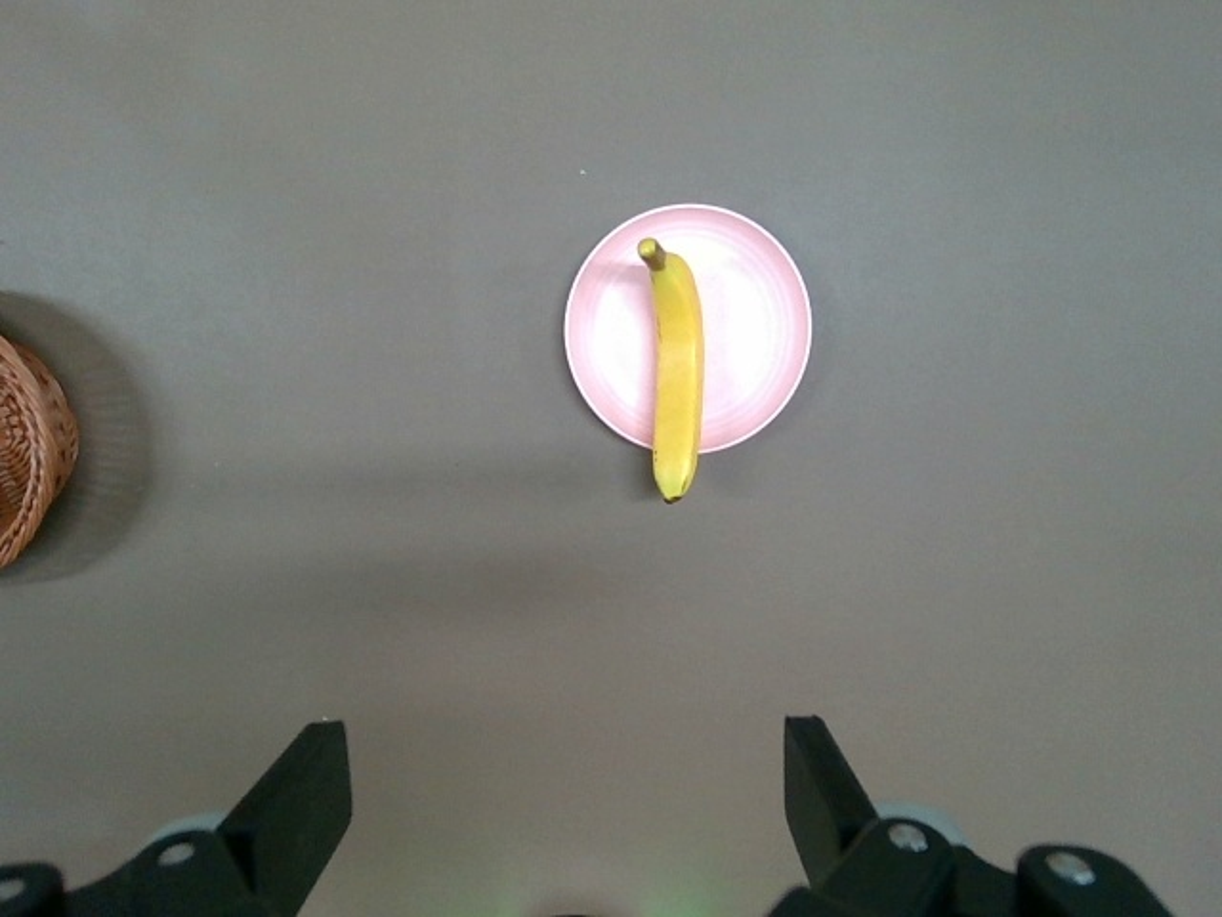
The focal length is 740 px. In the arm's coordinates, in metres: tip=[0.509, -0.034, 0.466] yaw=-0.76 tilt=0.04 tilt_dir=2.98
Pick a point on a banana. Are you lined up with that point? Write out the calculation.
Banana: at (676, 300)
Going straight down, the gripper lands at: (614, 456)
Offset right in the image: about 0.049 m
Offset up in the image: about 0.124 m
Image right, in the arm's axes = (cos(yaw), sin(yaw)) = (cos(-0.76), sin(-0.76)) = (0.725, -0.689)
Image up, in the arm's axes = (-sin(yaw), cos(yaw)) = (0.689, 0.725)
Move = offset right * image right + offset up * image up = 0.049 * (0.725, -0.689) + 0.124 * (0.689, 0.725) = (0.121, 0.056) m
Goal = tip + move = (0.509, -0.034) + (0.121, 0.056) = (0.630, 0.022) m
Length of the move = sqrt(0.121^2 + 0.056^2) = 0.133 m
Lined up (within 0.02 m)? 0.133 >= 0.02, so no
